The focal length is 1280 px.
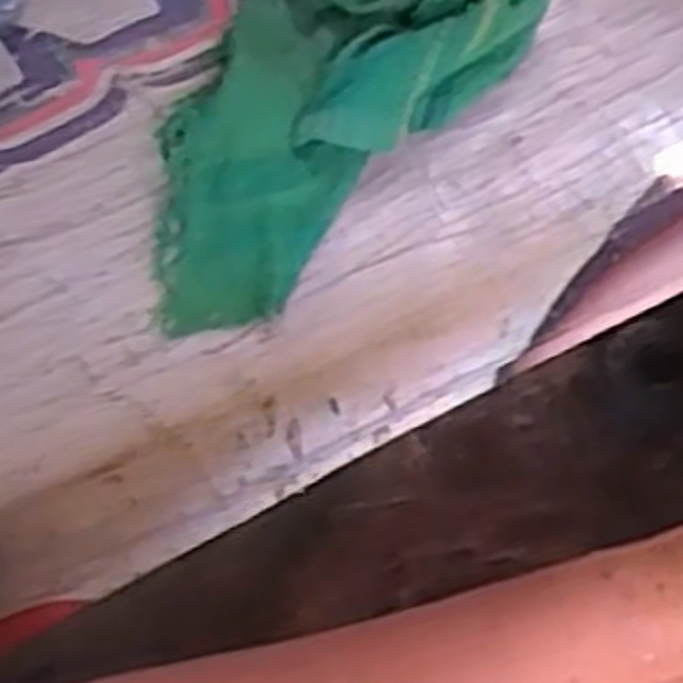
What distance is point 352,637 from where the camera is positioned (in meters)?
0.375

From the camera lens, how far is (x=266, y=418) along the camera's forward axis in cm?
63.7

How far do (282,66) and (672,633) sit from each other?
44.9 centimetres

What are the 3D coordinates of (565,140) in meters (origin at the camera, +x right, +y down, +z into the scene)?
(0.123, -0.111, 0.704)

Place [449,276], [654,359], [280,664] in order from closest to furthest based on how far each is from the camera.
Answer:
[280,664], [449,276], [654,359]

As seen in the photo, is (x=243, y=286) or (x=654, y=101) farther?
(x=654, y=101)

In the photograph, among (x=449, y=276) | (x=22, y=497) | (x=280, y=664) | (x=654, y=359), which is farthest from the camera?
(x=654, y=359)

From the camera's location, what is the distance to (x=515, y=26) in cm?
70.9

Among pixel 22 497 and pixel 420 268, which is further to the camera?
pixel 420 268

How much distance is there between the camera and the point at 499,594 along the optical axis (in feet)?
1.210

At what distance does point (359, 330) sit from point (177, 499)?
125 millimetres

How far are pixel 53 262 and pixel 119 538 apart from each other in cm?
14.6

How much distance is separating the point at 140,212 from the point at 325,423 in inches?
5.90

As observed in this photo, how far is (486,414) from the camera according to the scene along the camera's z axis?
3.379ft

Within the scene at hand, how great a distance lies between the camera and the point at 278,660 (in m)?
0.373

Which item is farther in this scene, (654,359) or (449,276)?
(654,359)

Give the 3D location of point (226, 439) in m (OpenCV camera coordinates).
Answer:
(-0.057, 0.048, 0.634)

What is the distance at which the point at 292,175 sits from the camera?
26.08 inches

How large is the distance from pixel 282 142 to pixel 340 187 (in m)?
0.039

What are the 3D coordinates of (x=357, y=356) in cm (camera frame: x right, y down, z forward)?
(0.8, 0.7, 64.2)

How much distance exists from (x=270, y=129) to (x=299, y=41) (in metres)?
0.085

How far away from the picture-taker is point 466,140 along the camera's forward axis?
0.700 m

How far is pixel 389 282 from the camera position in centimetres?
65.5
